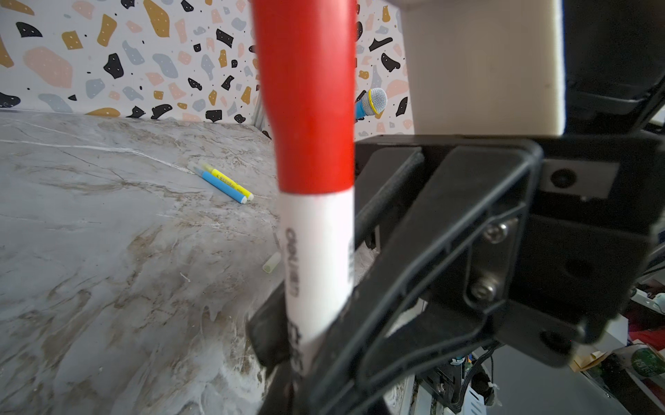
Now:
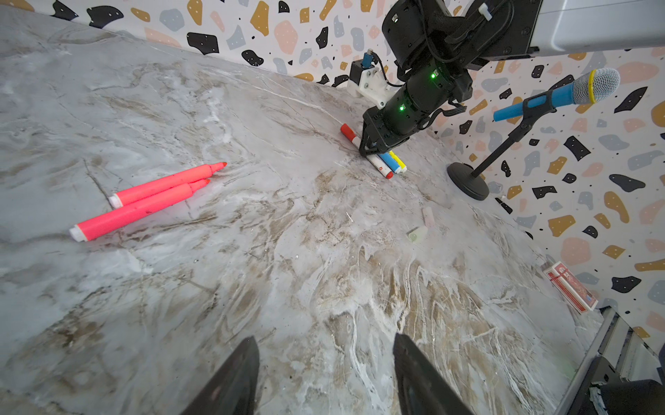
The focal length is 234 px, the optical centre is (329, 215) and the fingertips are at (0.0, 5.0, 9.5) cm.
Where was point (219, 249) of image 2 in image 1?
out of view
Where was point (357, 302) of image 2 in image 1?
[203, 381]
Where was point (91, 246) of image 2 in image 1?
out of view
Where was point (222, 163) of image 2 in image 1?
out of view
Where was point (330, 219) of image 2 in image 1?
[156, 291]
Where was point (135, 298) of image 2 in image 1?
out of view
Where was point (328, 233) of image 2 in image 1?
[154, 311]
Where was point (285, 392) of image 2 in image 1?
out of view
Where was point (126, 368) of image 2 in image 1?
out of view
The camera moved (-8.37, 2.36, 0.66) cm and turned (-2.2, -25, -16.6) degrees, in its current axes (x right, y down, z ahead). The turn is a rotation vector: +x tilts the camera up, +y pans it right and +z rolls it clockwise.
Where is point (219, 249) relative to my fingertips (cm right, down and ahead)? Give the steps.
Same point in image 1: out of view, so can't triangulate
Depth by eye ≈ 24.0 cm
Right of the camera ≈ -11.2 cm
Down from the camera ≈ 3.3 cm
From the fingertips = (right, down, depth) - fingertips = (-11.2, 3.3, 24.0) - (0.0, 5.0, 9.5) = (-11.2, -1.7, 14.5) cm
Between the fingers? no
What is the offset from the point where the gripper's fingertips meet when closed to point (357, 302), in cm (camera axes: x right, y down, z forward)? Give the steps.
Same point in image 1: (203, 381)
Lens distortion: small
Corrected for the turn = (203, 381) rotated by (2.2, 25, 16.6) degrees = (283, 323)
Parallax in x = 283 - 357 = -74 px
Pixels from centre = 283 - 329 = -46 px
Depth = (focal length × move right - pixels from centre × move ahead) / parallax = (234 × (-8.37) - (-46) × 0.66) / (-74) = (-1958.58 - (-30.36)) / (-74) = -1928.22 / (-74) = 26.1 cm
Right of the camera ≈ 3.1 cm
Down from the camera ≈ 9.1 cm
From the fingertips = (right, down, depth) - fingertips = (3.1, 9.1, 26.1) - (0.0, 5.0, 9.5) = (3.1, 4.1, 16.6) cm
Between the fingers? no
